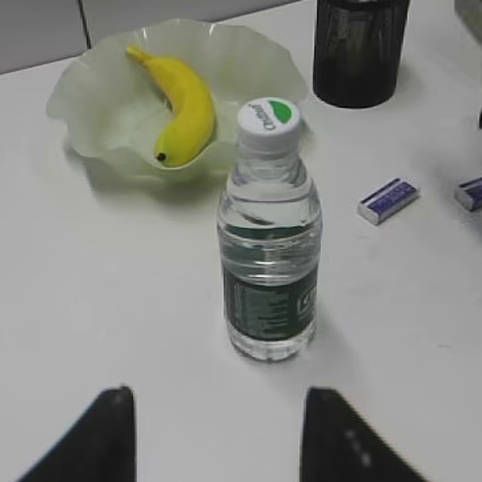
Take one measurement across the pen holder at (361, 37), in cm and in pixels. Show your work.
Actual size ≈ 7.5 cm
Opposite edges: (314, 33), (402, 37)
Size in pixels = √((402 − 314)² + (37 − 33)²) = 88 px
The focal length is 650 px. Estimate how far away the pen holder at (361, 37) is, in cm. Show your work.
Depth = focal length × actual size / size in pixels = 650 × 7.5 / 88 = 55.4 cm
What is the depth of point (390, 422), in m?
0.39
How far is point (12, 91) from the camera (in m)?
0.67
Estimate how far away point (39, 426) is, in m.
0.40
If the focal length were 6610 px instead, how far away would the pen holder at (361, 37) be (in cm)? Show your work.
Depth = focal length × actual size / size in pixels = 6610 × 7.5 / 88 = 563.4 cm
